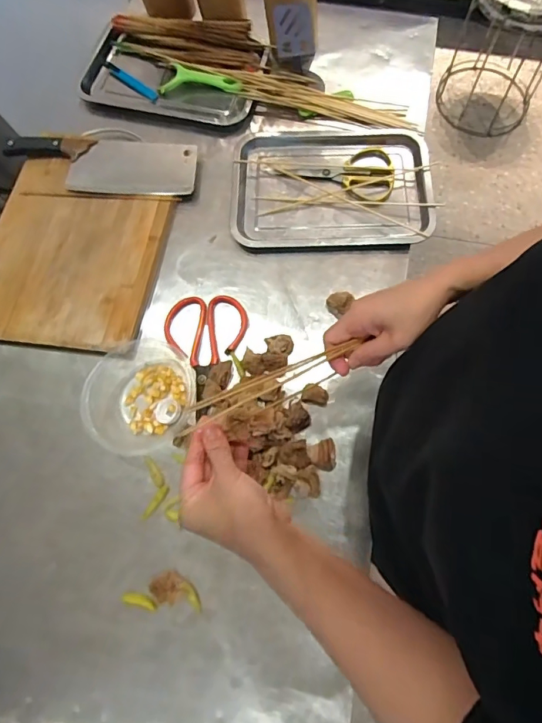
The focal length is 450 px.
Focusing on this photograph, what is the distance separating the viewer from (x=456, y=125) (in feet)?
5.02

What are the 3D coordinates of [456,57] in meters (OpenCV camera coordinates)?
(0.749, -1.230, 1.560)

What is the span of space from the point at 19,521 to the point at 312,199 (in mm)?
564

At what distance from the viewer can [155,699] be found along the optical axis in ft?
1.77

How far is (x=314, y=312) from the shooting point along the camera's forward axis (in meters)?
0.63

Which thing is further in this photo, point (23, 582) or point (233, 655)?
point (23, 582)

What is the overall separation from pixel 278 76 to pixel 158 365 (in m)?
0.52

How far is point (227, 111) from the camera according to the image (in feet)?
2.36

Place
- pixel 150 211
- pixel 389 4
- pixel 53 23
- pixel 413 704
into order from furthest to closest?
1. pixel 389 4
2. pixel 53 23
3. pixel 150 211
4. pixel 413 704

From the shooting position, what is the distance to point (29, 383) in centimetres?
65.3

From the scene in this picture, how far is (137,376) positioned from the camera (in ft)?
2.06

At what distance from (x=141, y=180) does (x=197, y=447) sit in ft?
1.50

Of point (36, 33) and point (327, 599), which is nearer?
point (327, 599)

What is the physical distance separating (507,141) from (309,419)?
4.752ft

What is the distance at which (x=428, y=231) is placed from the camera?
0.60m

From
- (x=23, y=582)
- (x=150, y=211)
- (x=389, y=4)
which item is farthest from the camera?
(x=389, y=4)

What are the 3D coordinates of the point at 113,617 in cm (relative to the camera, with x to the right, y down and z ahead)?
(-16.4, 26.6, 56.9)

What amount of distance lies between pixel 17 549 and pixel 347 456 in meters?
0.40

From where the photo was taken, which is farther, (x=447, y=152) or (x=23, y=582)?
(x=447, y=152)

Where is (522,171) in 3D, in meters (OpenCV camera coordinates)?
(0.895, -0.672, 1.407)

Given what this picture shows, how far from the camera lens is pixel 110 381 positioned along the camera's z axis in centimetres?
62.3

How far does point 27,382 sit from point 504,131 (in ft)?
5.43

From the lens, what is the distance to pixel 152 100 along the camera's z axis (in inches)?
29.45
